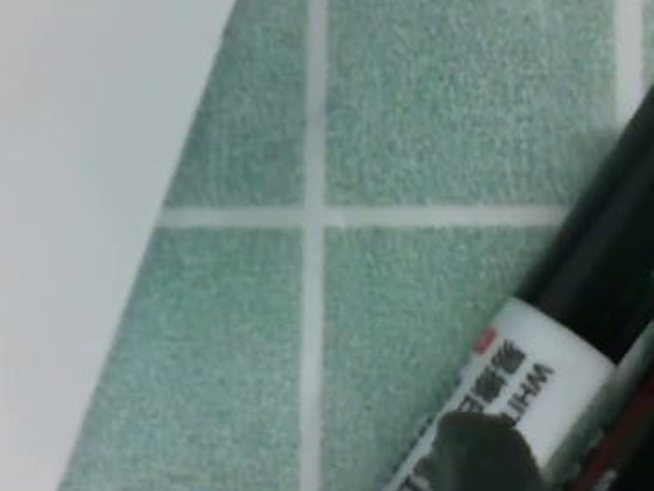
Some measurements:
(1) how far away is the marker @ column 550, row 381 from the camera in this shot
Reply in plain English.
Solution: 0.130 m from the camera.
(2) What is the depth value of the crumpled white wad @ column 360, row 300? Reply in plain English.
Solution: I don't see the crumpled white wad anywhere in the frame.
